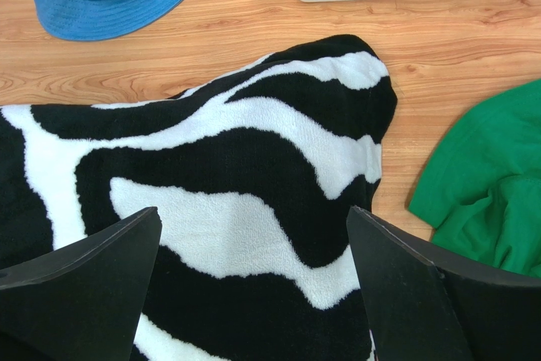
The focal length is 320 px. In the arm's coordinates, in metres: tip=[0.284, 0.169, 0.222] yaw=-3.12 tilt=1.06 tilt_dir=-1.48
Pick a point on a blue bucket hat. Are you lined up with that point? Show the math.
Blue bucket hat: at (80, 20)
Going straight down, the gripper lands at: (266, 222)
Gap right in the picture ≈ -0.250 m
Gap up in the picture ≈ 0.267 m
Picture right, in the arm's axes = (cos(yaw), sin(yaw)) = (cos(-3.12), sin(-3.12)) = (-1.000, -0.022)
Picture up, in the arm's axes = (-sin(yaw), cos(yaw)) = (0.022, -1.000)
Move = gap right × picture right + gap up × picture up = -0.250 × (-1.000, -0.022) + 0.267 × (0.022, -1.000) = (0.256, -0.262) m
Target = tip + move = (0.284, 0.169) + (0.256, -0.262) = (0.540, -0.093) m
Distance to move = √(0.256² + (-0.262)²) = 0.366 m
Lined up (within 0.02 m)? 0.366 ≥ 0.02, so no
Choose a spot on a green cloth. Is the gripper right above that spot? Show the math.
Green cloth: at (495, 198)
Going straight down, the gripper lands at: (266, 222)
Gap right in the picture ≈ 0.210 m
Gap up in the picture ≈ 0.024 m
Picture right, in the arm's axes = (cos(yaw), sin(yaw)) = (cos(-3.12), sin(-3.12)) = (-1.000, -0.022)
Picture up, in the arm's axes = (-sin(yaw), cos(yaw)) = (0.022, -1.000)
Move = gap right × picture right + gap up × picture up = 0.210 × (-1.000, -0.022) + 0.024 × (0.022, -1.000) = (-0.209, -0.029) m
Target = tip + move = (0.284, 0.169) + (-0.209, -0.029) = (0.075, 0.140) m
Distance to move = √((-0.209)² + (-0.029)²) = 0.211 m
Lined up (within 0.02 m)? 0.211 ≥ 0.02, so no
